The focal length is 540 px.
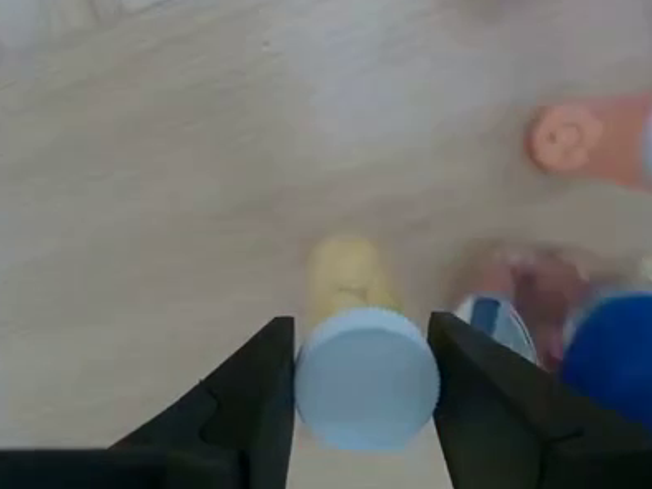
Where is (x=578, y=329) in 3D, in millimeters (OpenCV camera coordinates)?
(52, 18, 112)

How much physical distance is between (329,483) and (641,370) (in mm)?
118

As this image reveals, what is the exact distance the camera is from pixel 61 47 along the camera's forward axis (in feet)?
0.47

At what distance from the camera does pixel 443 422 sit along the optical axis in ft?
0.31

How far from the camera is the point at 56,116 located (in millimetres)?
149

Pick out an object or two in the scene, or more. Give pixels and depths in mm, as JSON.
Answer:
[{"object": "wider blue bottle", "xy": [644, 359], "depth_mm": 103}, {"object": "shelf", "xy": [101, 195], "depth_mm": 155}, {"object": "white cap", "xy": [367, 380], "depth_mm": 90}]

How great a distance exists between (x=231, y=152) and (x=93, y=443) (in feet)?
0.35

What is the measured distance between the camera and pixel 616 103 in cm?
14.3

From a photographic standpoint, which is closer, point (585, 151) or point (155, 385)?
point (585, 151)

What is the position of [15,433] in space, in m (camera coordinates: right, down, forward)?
(-0.101, 0.061, 0.170)

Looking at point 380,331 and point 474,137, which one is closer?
point 380,331

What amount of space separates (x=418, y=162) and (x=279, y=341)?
88mm

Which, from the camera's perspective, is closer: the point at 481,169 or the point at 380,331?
the point at 380,331

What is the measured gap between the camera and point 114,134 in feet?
0.50

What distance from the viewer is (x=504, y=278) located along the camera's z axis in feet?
0.51

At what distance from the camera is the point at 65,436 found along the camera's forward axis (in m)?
0.17

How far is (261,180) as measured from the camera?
159 mm

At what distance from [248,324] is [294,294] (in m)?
0.02
